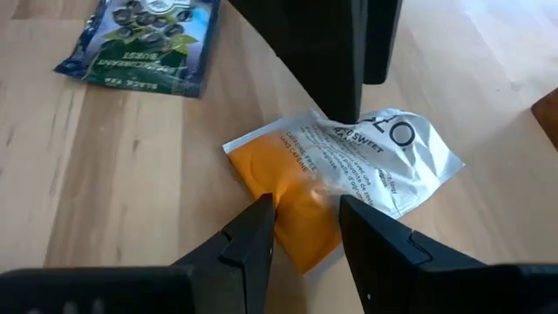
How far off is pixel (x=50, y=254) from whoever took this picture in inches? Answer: around 4.3 in
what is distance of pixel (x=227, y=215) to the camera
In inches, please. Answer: around 4.8 in
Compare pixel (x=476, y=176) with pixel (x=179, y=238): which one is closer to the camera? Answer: pixel (x=179, y=238)
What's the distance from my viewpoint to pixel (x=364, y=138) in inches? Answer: around 4.6 in
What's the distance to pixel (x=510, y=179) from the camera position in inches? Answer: around 5.6 in
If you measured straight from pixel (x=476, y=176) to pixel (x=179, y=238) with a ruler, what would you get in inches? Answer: around 5.7 in
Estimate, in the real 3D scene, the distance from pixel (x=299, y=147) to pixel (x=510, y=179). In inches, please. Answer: around 4.4 in
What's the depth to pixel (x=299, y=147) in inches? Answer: around 4.7 in
